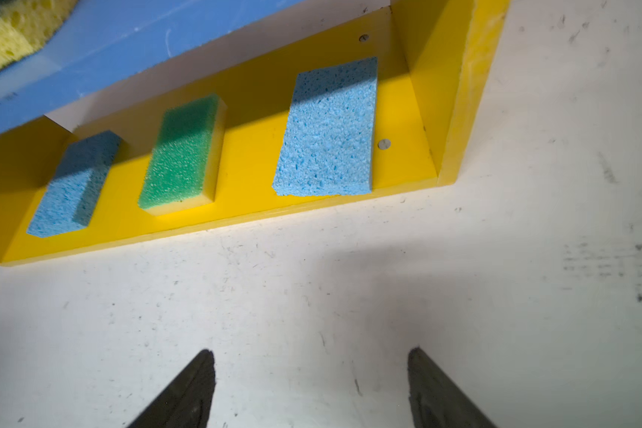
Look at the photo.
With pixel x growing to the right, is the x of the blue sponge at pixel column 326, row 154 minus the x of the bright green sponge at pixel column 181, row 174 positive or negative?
positive
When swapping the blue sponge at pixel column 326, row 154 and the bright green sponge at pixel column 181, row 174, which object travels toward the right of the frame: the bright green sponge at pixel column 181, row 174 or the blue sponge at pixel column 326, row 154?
the bright green sponge
